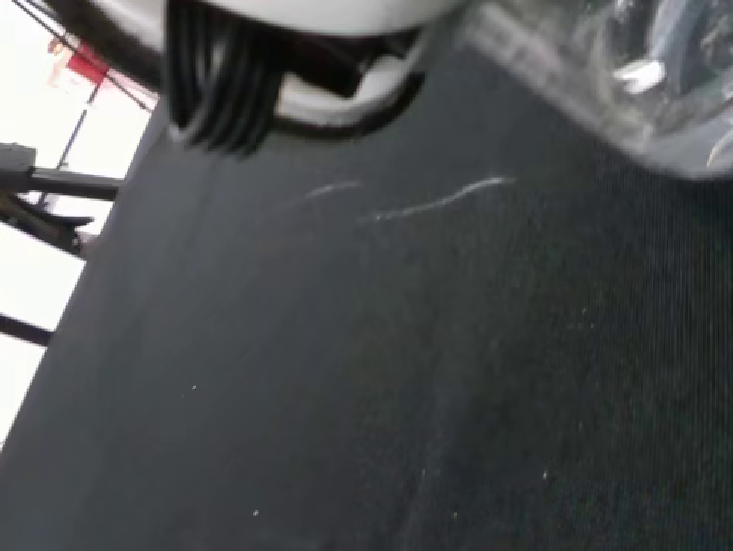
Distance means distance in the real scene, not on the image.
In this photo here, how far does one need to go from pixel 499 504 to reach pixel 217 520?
0.378 ft

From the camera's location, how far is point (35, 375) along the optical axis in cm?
62.2

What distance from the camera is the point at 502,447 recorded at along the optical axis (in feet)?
0.51

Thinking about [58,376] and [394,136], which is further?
[58,376]

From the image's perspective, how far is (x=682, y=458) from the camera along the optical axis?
0.12 metres

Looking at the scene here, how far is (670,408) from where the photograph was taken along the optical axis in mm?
127

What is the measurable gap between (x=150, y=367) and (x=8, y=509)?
17.1 cm

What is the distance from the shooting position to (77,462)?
40.6cm

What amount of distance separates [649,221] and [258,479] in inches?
4.95

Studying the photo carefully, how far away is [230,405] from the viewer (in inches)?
10.82

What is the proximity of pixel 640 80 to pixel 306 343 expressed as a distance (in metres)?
0.14

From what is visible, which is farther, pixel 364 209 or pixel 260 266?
pixel 260 266

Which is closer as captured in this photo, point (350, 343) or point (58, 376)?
point (350, 343)

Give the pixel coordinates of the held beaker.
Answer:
[685, 36]

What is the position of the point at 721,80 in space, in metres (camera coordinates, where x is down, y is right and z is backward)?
(-0.027, 0.049, -0.128)

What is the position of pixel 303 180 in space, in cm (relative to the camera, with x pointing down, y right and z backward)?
(-3.3, -2.2, -31.5)

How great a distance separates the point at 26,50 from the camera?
11.940 ft

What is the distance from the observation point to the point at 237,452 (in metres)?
0.25
